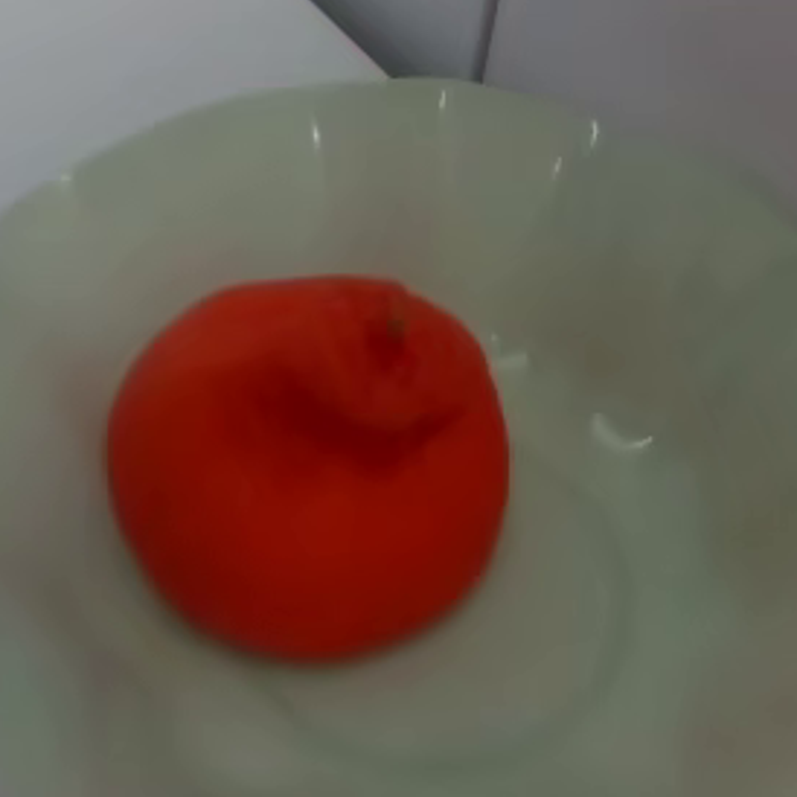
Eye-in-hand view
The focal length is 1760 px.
width of the orange? [inches]
Answer: 3 inches
For this image, determine the depth of the pale-green fruit plate. [inches]
Answer: 16 inches
Determine the distance from the orange at column 312, row 463 to the pale-green fruit plate at column 772, row 452. [inches]
Answer: 4 inches
